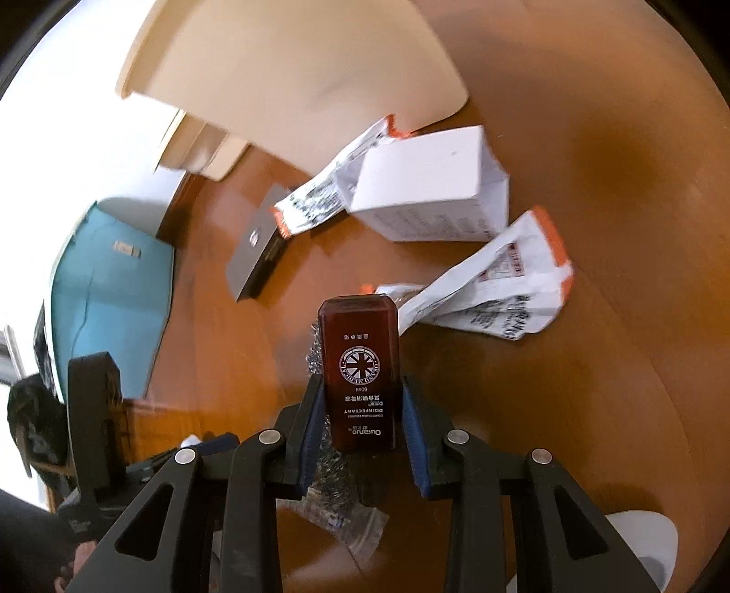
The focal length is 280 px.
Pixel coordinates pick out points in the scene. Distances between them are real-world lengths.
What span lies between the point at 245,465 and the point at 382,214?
0.506 ft

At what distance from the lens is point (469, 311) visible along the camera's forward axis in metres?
0.162

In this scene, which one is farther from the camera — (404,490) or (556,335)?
(404,490)

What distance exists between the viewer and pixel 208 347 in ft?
1.344

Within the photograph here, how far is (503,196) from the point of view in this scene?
0.154m

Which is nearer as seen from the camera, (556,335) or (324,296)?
(556,335)

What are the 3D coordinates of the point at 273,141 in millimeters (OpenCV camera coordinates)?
(-88, -171, 235)

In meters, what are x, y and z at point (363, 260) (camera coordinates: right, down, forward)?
(0.002, -0.045, 0.235)

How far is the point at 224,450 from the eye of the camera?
0.693ft

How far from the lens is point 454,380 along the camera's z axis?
6.59 inches

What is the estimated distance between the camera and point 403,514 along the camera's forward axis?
0.532ft

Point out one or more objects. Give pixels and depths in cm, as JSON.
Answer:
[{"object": "brown disinfectant bottle", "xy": [360, 364], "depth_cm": 11.1}]

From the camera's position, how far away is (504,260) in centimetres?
14.4

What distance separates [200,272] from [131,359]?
469 mm

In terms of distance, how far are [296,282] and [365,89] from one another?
19.9cm

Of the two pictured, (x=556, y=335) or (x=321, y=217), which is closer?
(x=556, y=335)

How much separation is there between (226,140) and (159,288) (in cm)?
45.7

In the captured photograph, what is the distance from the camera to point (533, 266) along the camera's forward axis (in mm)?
135
